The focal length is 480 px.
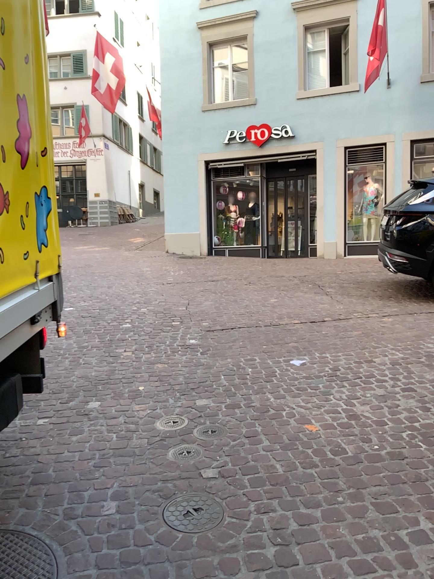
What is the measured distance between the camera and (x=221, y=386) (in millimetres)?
3670

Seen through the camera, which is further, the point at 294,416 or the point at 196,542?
the point at 294,416

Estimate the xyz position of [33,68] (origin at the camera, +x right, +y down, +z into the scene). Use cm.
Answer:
(-88, -105, 232)

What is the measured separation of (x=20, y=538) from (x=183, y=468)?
32.6 inches

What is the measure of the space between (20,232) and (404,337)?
149 inches

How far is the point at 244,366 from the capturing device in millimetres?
4105

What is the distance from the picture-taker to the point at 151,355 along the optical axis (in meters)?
4.45

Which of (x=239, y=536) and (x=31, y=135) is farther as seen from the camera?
(x=31, y=135)

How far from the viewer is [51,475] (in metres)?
2.47

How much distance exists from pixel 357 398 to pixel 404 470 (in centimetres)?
91

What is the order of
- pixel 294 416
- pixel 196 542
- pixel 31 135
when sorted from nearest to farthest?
1. pixel 196 542
2. pixel 31 135
3. pixel 294 416

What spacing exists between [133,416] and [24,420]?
2.25ft

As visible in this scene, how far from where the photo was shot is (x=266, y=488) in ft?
7.65

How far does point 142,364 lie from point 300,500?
224cm

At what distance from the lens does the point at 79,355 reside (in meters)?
4.42

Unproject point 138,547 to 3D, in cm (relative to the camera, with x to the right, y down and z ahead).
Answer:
(-32, 104, 194)

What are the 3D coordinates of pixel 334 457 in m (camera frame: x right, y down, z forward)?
(0.63, 0.91, 2.60)

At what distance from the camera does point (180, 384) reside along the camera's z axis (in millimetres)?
3727

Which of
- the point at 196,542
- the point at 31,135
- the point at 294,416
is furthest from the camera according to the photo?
the point at 294,416

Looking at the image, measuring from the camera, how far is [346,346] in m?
4.53

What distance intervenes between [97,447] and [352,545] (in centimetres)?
147

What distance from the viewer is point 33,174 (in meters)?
2.29
